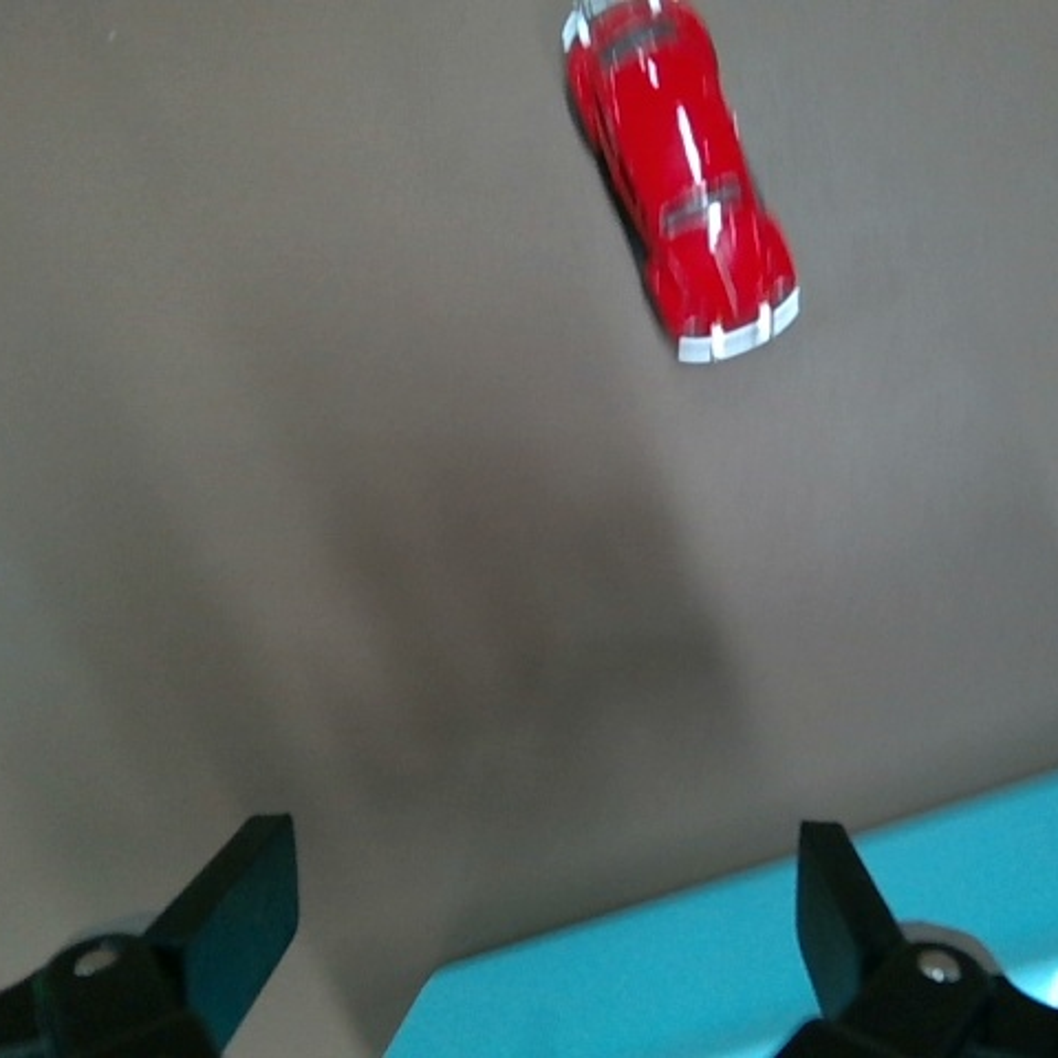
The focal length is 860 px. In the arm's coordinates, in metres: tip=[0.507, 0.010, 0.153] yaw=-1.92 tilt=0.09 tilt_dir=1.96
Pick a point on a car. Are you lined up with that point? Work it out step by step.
Car: pixel (657, 122)
Going straight down, the gripper lands at: (606, 617)
Offset right in the image ~ 0.019 m
Offset up in the image ~ 0.166 m
Image right, in the arm's axes = (cos(yaw), sin(yaw)) = (cos(-1.92), sin(-1.92)) = (-0.342, -0.940)
Image up, in the arm's axes = (-sin(yaw), cos(yaw)) = (0.940, -0.342)
Move = offset right * image right + offset up * image up = 0.019 * (-0.342, -0.940) + 0.166 * (0.940, -0.342) = (0.150, -0.075) m
Target = tip + move = (0.507, 0.010) + (0.150, -0.075) = (0.657, -0.065) m
Length of the move = sqrt(0.150**2 + (-0.075)**2) = 0.168 m
Lined up (within 0.02 m)? 0.168 >= 0.02, so no
